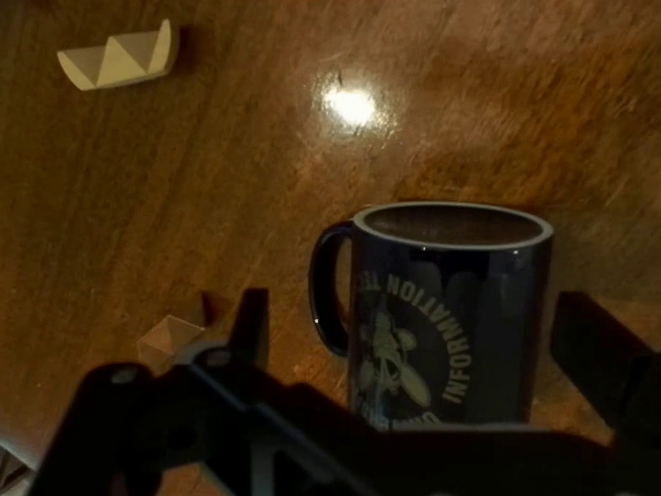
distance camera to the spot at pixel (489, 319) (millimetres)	196
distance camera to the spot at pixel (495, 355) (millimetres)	201
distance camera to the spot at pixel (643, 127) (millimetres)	230
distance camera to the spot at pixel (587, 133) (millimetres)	237
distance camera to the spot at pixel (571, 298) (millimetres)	153
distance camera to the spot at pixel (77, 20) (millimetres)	300
